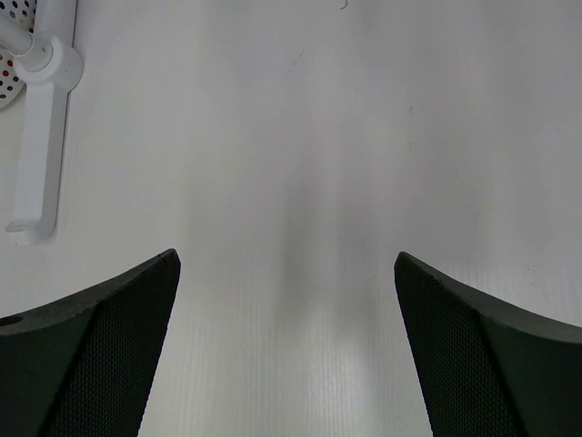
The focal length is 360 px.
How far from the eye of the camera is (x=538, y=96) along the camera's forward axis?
266 mm

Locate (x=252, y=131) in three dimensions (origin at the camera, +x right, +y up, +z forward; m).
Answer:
(-0.035, 0.076, 0.313)

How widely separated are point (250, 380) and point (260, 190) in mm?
151

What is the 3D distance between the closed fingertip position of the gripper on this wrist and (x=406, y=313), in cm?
5.2

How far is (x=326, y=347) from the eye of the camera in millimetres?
266

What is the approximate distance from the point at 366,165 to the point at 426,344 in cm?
19.0

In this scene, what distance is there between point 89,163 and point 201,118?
12.3cm

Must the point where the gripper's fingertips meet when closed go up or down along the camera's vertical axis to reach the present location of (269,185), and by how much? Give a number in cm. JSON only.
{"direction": "up", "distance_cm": 4.6}

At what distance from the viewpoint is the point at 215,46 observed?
33.8 centimetres

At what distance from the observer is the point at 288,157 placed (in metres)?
0.301

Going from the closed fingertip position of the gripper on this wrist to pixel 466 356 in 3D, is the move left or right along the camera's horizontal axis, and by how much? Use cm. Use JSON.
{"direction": "right", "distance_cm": 4.7}

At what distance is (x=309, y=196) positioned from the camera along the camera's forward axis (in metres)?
0.290

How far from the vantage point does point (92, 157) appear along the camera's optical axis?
34.7 cm

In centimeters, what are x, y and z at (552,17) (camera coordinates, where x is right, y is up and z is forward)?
(20.2, 15.5, 27.4)

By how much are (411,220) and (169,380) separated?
23.1 centimetres

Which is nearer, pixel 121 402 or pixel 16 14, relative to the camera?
pixel 121 402

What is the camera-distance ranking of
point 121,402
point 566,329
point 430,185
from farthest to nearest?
1. point 430,185
2. point 121,402
3. point 566,329

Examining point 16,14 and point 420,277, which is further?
point 16,14

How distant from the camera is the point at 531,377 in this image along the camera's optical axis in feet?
0.214

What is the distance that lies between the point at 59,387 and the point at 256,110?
27.5 cm

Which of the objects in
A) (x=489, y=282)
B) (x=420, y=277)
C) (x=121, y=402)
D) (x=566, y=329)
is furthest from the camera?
(x=489, y=282)

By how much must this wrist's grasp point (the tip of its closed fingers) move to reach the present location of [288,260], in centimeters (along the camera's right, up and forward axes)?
(0.0, -1.6, 13.5)

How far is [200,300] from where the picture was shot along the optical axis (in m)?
0.295

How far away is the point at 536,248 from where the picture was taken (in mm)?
248

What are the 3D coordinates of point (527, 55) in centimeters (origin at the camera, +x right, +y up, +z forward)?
(18.2, 12.6, 27.3)

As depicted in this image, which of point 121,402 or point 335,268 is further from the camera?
point 335,268

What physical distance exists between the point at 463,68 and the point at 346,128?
0.104 metres
